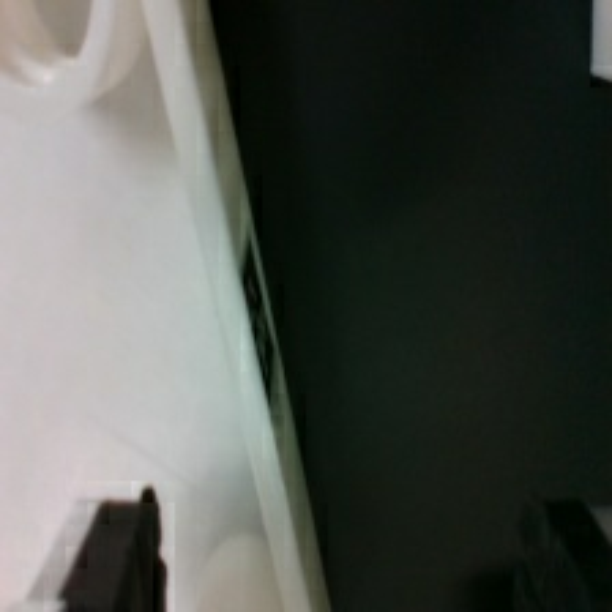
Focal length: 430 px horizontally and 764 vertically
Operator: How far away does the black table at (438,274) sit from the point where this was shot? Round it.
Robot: Around 5 inches.
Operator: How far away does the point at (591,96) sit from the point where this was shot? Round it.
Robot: Around 5 inches.
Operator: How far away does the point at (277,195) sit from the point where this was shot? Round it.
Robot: Around 5 inches.
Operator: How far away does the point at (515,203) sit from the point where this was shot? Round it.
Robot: Around 5 inches.
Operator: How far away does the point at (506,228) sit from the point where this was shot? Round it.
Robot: Around 5 inches.
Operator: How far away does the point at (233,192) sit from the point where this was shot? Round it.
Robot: Around 4 inches.
